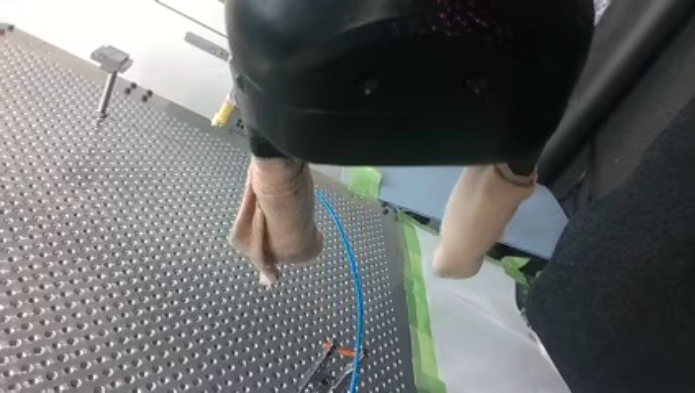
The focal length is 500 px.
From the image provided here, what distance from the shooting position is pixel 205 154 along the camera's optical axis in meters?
0.841

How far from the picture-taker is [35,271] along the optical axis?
499 mm

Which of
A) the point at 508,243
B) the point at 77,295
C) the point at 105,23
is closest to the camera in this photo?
the point at 77,295

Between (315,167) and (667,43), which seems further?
(667,43)

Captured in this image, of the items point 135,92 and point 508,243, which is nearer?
point 135,92

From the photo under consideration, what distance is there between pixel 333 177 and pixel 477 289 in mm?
364

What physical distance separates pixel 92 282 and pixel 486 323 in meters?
0.632

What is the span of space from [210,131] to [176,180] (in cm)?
20.1

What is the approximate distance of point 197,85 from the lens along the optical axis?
1.344 metres

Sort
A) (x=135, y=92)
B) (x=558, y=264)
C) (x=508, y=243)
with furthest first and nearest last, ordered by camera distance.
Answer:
(x=508, y=243)
(x=558, y=264)
(x=135, y=92)

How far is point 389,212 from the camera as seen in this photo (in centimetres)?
102.8

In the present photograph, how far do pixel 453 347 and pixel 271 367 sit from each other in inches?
12.82

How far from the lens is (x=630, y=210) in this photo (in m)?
0.896

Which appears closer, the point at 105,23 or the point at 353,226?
the point at 353,226

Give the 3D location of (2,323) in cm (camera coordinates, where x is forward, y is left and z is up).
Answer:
(44.1, 31.1, -9.9)

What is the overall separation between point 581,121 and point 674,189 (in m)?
0.615

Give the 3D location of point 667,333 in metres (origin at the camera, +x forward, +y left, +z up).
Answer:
(0.799, -0.504, -0.194)

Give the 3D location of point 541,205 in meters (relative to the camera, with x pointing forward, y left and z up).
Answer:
(1.347, -0.509, 0.018)

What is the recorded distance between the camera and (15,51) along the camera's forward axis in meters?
0.797

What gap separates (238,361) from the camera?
1.762ft

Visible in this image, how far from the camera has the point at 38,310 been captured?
0.470m

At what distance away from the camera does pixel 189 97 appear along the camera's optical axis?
135.6 centimetres

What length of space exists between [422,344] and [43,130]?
606 mm
